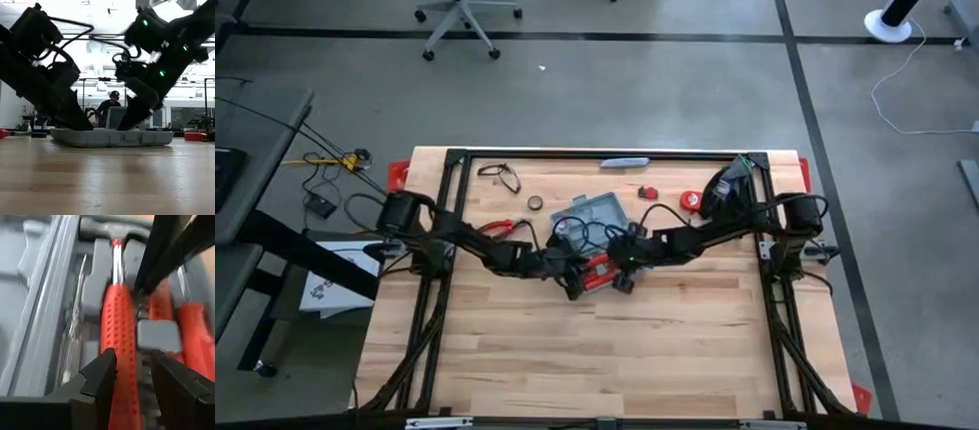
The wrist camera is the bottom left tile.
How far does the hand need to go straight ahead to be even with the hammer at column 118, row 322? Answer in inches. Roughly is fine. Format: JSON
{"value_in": 1}
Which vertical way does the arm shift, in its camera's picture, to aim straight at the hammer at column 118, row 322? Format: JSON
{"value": "up"}
